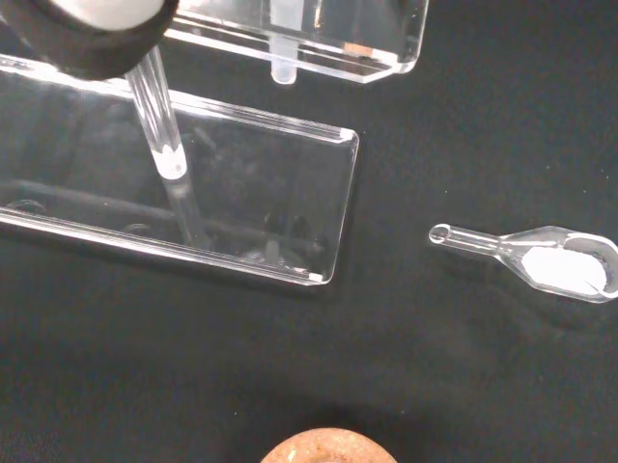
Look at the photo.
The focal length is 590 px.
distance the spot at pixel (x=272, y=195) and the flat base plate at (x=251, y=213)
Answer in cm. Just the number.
1.6
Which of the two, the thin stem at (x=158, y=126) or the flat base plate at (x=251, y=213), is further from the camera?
flat base plate
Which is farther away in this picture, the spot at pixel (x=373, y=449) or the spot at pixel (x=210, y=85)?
spot at pixel (x=210, y=85)
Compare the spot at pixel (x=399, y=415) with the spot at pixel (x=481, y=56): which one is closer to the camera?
spot at pixel (x=399, y=415)
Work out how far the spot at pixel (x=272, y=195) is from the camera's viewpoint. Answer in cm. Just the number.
33.1
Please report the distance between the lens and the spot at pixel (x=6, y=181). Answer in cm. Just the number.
32.0
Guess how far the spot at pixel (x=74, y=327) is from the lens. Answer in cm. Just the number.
29.7
